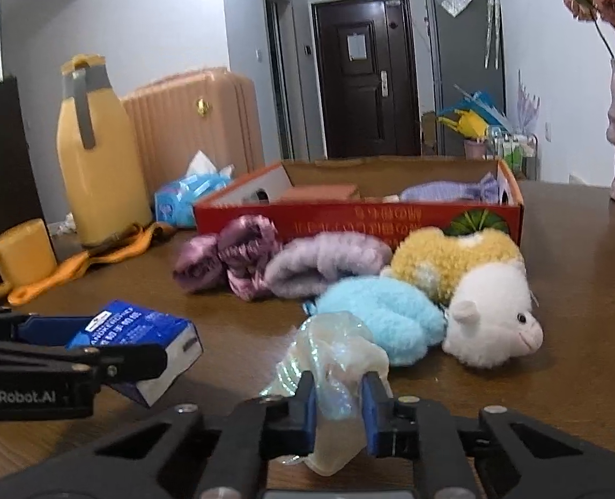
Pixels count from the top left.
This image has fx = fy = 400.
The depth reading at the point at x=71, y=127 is 52.4 cm.
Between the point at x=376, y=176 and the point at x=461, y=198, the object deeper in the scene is the point at x=376, y=176.
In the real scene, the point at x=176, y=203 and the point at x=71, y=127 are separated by 22.1 cm, point to point.
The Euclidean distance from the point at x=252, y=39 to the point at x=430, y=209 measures 325.4 cm.
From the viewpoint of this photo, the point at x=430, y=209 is 32.1 cm away.
